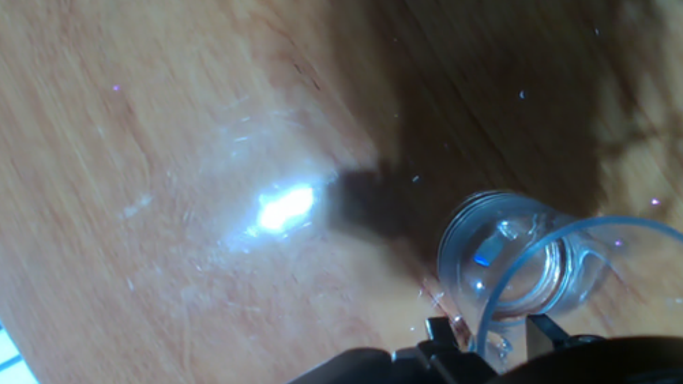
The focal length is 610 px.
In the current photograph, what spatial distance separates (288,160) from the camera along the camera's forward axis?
1.062 feet

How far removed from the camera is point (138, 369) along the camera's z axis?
1.099 ft

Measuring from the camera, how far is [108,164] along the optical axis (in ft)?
1.057

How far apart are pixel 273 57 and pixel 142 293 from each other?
140 millimetres

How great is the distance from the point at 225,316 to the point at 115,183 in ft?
0.292

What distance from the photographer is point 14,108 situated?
1.043ft

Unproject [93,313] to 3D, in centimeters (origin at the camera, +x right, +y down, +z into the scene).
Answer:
(-12.8, 6.3, 33.1)

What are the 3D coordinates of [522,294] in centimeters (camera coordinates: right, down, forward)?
(9.9, 5.6, 33.2)

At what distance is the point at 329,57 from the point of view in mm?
318

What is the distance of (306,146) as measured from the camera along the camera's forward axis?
0.323m

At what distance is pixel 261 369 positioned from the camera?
33.6 centimetres

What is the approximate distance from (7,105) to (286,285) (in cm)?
16.4

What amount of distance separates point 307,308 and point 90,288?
11.1 centimetres

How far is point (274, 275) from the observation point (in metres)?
0.330

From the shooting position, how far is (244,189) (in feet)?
1.066

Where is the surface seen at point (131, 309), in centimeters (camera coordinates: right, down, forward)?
(-10.9, 6.1, 33.1)

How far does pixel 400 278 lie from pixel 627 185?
0.136m

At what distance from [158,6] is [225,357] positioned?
184 mm
